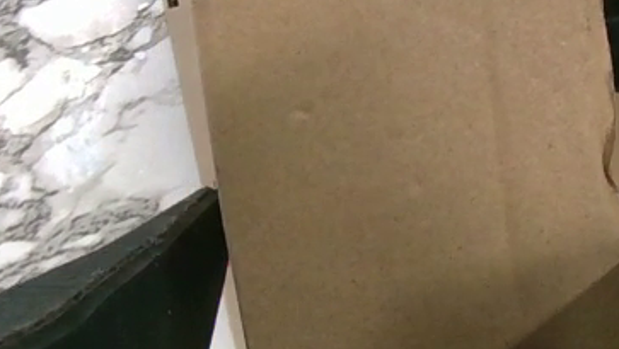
Which sits further from the lens, the point at (333, 29) or the point at (17, 172)?
Answer: the point at (17, 172)
Which sits further from the lens, the point at (130, 17) or the paper box at (408, 87)?
Answer: the point at (130, 17)
Which sits further from the lens, the point at (539, 293) or the point at (108, 143)?
Answer: the point at (108, 143)
What is the direct line distance between the point at (333, 29) and the paper box at (408, 87)?
Answer: 13 millimeters
Need depth of the point at (377, 302) from the camera.
Answer: 110 millimeters
Can you tell how far the point at (350, 179) is from the camera?
Answer: 107 millimeters
Length of the straight line joining the point at (350, 179) and the point at (108, 143)?
Answer: 194 millimeters
